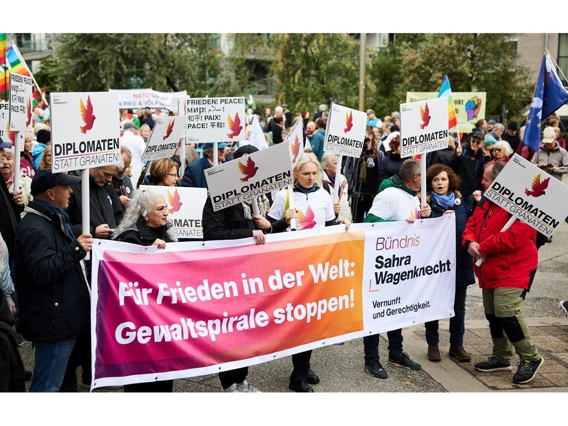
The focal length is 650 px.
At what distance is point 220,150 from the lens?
9.31 metres

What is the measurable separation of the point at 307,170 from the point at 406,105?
1.46m

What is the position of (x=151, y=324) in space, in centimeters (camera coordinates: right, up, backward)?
(-96, -81, -469)

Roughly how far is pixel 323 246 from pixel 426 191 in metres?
1.63

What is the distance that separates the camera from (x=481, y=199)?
21.0 feet

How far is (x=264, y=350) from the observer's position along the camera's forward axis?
524cm

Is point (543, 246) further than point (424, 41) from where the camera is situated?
No

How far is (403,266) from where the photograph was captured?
6043 millimetres

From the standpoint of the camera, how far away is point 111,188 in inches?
252

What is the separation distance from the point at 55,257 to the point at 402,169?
3243 mm

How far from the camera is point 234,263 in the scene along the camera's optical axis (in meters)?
5.09

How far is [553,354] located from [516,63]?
29.0 m

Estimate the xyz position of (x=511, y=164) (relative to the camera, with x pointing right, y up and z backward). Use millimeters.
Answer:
(1951, 417, -5582)

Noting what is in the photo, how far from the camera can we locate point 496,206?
5910mm

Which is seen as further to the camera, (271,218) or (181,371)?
(271,218)

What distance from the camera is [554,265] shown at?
10.4 meters

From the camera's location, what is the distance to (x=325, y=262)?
5556 mm

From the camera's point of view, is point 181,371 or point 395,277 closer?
point 181,371

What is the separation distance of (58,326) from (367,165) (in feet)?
25.9

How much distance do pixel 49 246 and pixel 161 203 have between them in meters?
0.83

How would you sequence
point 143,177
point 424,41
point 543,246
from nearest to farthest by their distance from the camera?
point 143,177 → point 543,246 → point 424,41

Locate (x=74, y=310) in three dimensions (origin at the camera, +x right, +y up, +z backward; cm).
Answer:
(-143, -67, -444)

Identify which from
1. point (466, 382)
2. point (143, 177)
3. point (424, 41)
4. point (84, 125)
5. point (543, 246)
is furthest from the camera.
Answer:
point (424, 41)
